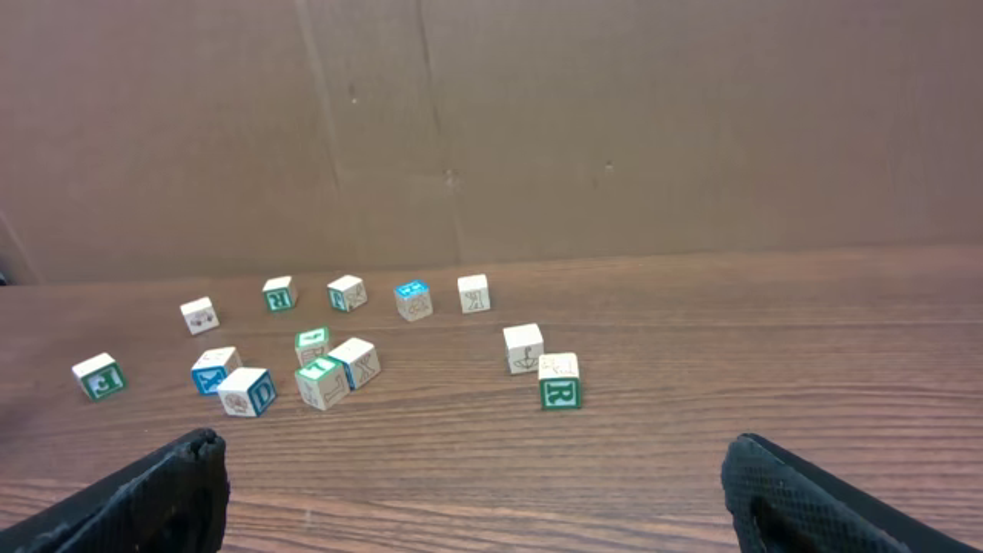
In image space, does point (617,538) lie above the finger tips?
No.
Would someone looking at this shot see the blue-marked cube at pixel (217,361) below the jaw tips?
No.
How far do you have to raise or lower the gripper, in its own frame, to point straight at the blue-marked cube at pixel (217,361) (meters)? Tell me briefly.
You'd move 0.192 metres down.
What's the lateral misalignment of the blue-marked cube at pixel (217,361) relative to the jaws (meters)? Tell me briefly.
0.251 metres left or so.
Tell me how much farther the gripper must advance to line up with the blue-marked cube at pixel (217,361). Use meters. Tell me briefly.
Roughly 0.308 metres ahead of the tips.
